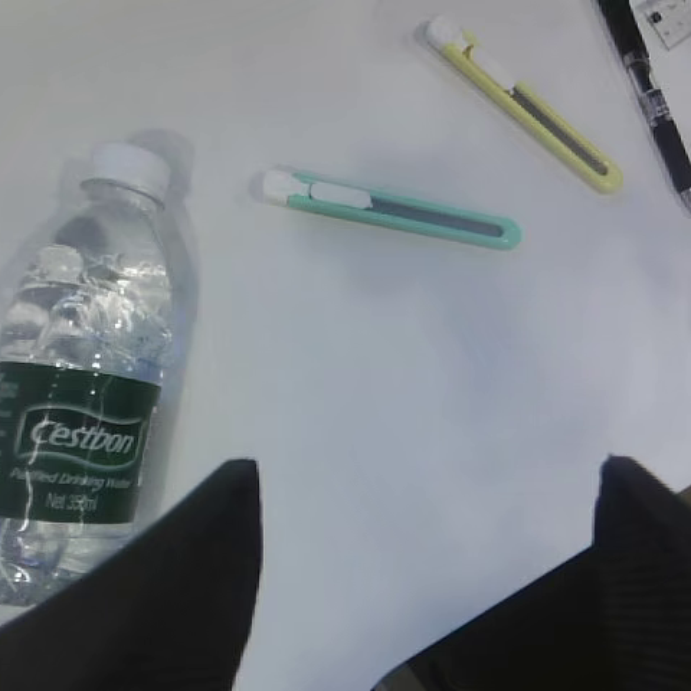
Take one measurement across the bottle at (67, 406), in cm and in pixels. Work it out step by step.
Actual size ~ 17.7 cm
Edges: (23, 604), (126, 144)
Size in the image = sqrt((126 - 23)**2 + (604 - 144)**2) = 471 px
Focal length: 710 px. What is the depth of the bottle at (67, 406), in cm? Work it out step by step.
Depth = focal length * actual size / size in the image = 710 * 17.7 / 471 = 26.7 cm
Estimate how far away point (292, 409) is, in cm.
32.6
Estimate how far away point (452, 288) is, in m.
0.350
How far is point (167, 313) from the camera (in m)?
0.298
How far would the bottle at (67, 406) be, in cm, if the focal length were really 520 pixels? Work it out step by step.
Depth = focal length * actual size / size in the image = 520 * 17.7 / 471 = 19.5 cm
